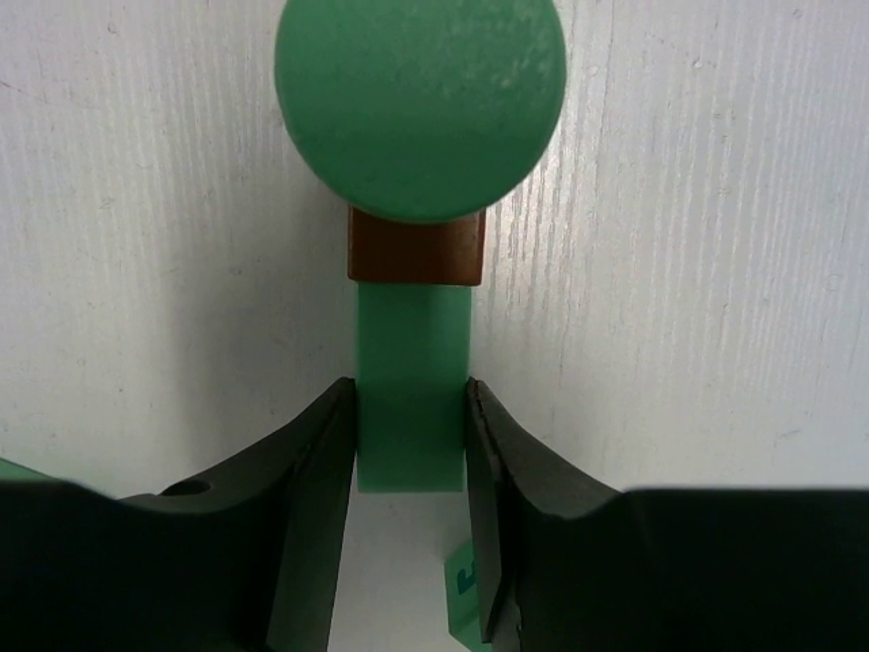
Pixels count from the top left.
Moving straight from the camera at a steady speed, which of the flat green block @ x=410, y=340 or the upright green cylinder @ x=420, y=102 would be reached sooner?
The upright green cylinder
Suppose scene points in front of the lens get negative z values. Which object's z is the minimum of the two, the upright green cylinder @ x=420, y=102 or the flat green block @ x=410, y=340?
The flat green block
